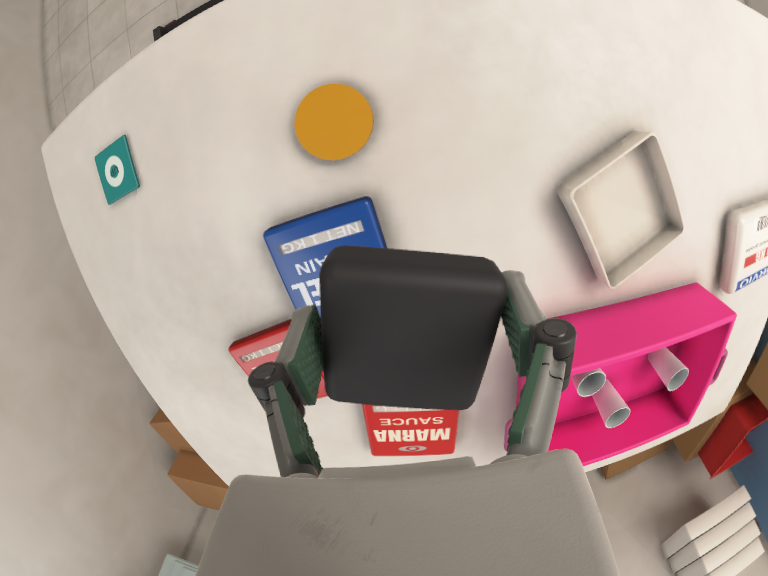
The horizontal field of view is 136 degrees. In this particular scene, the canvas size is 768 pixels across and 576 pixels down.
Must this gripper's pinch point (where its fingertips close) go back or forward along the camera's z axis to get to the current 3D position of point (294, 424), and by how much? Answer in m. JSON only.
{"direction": "back", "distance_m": 0.066}

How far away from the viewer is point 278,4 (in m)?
0.296

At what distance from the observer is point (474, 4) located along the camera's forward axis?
11.34 inches

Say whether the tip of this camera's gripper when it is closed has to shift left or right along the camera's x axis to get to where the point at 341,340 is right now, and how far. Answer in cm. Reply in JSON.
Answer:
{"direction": "left", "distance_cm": 3.1}

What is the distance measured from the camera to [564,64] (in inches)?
12.28

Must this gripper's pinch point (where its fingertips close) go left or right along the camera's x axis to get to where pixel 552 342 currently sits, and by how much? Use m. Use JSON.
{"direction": "right", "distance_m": 0.044}

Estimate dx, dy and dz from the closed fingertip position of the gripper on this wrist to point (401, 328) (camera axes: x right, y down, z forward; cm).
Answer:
(-0.5, 0.3, -2.4)

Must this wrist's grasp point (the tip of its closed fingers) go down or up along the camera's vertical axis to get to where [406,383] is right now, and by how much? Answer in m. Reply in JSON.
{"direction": "down", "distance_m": 0.031}

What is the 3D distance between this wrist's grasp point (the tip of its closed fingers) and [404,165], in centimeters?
29.6

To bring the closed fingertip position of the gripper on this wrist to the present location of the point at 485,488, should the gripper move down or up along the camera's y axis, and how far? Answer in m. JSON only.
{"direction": "down", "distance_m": 0.022}

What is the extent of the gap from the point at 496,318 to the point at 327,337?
0.241 ft

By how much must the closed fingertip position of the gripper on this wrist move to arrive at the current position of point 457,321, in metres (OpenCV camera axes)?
(0.018, 0.000, -0.027)

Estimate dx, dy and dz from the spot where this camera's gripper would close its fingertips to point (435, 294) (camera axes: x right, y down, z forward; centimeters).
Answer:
(0.8, -1.2, -3.2)

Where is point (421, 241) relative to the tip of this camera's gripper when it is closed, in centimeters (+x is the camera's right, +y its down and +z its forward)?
(4.0, -7.9, 28.6)

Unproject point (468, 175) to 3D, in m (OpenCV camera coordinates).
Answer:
(0.111, -0.148, 0.397)

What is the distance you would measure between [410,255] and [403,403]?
0.242 feet

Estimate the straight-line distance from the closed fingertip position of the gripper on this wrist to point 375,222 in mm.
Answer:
269

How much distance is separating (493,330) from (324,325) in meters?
0.073

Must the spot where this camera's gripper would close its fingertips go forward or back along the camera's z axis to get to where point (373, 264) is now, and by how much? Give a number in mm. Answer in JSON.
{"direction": "back", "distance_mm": 30}

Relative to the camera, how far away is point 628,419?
1.722 ft
